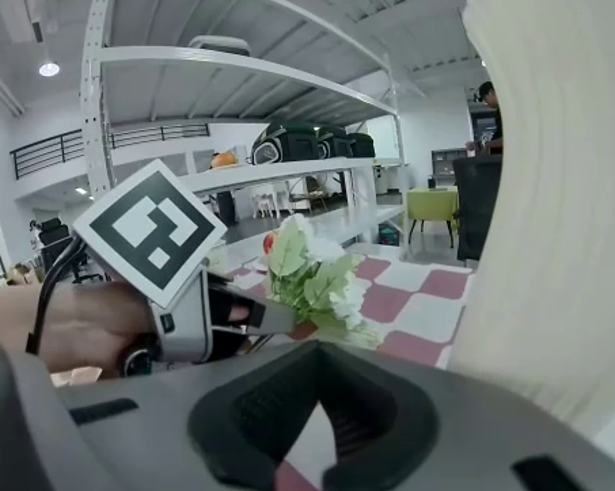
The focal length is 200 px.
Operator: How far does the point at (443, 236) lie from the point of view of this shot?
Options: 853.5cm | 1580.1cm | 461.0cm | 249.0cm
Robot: 249.0cm
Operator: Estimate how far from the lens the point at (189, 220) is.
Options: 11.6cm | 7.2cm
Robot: 11.6cm
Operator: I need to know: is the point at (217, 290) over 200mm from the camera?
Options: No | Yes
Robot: No
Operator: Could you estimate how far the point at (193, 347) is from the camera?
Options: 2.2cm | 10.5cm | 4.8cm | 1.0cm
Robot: 10.5cm
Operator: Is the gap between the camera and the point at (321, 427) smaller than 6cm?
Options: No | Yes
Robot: No
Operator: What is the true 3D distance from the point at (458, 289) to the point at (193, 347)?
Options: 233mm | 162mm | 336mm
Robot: 336mm
